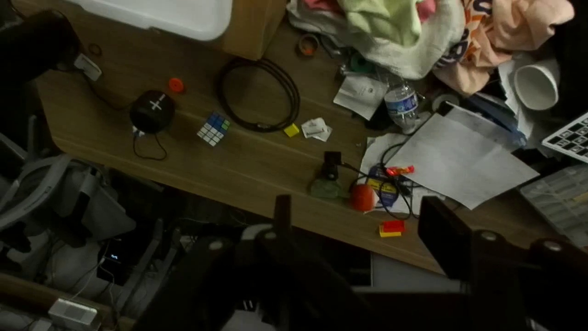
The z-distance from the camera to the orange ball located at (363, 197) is 38.2 inches.
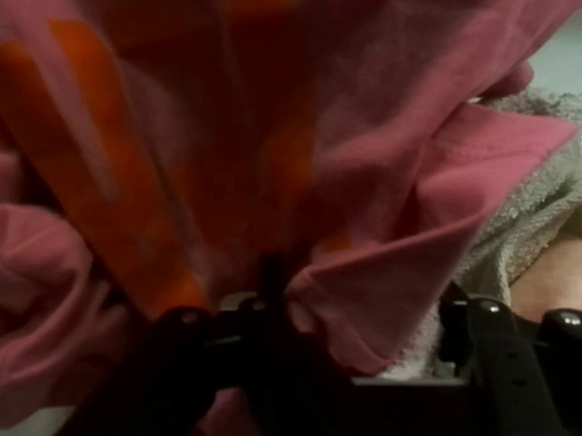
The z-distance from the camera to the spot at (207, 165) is 5.3 inches.
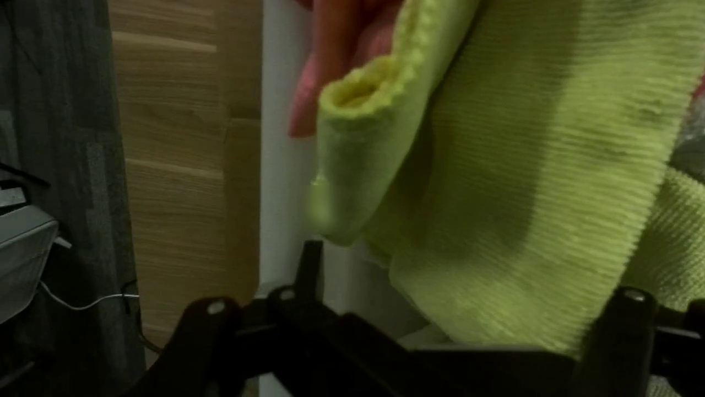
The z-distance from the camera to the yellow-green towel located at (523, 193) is 4.4 inches.
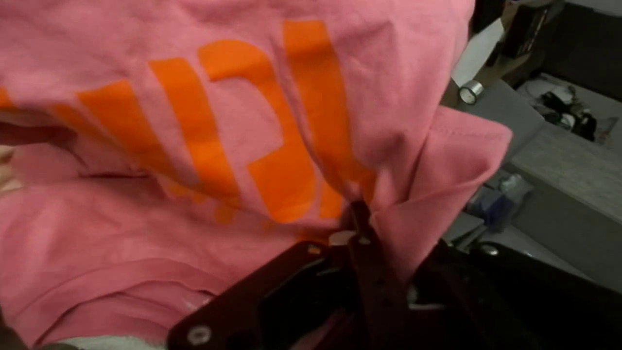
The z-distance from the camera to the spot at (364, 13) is 4.9 inches.
